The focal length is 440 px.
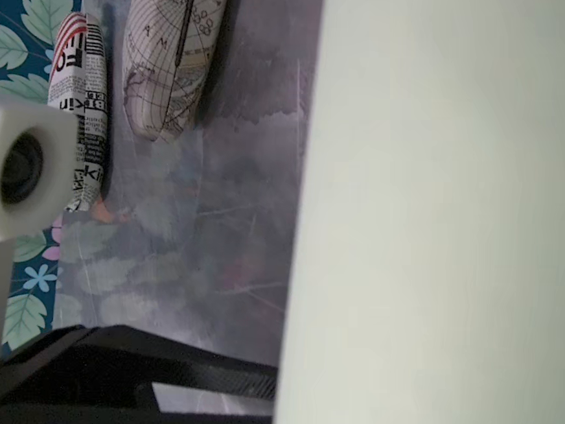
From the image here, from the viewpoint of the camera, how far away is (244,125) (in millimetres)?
224

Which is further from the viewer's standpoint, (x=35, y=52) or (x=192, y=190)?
(x=35, y=52)

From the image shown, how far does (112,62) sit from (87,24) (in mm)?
38

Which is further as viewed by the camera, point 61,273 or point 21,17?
point 21,17

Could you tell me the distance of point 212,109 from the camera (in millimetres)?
256

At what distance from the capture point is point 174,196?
288 mm

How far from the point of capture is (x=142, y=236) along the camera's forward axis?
0.328m

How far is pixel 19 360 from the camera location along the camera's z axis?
160mm

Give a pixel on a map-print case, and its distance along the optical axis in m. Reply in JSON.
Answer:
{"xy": [177, 5], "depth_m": 0.246}

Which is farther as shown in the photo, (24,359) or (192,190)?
(192,190)

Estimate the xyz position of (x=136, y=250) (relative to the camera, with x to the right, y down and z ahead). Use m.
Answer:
(-0.093, 0.026, 0.335)

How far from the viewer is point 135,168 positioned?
0.355 meters

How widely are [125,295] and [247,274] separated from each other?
170mm

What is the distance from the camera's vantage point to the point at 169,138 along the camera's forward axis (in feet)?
0.893

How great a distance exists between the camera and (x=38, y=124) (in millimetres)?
117

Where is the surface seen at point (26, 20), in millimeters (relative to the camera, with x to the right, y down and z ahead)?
(-287, -209, 651)

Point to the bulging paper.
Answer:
(543, 209)

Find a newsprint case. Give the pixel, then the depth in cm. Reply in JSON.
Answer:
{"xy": [83, 99], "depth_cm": 43.6}

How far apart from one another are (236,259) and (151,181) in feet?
0.422

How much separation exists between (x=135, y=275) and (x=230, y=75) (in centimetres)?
15.6
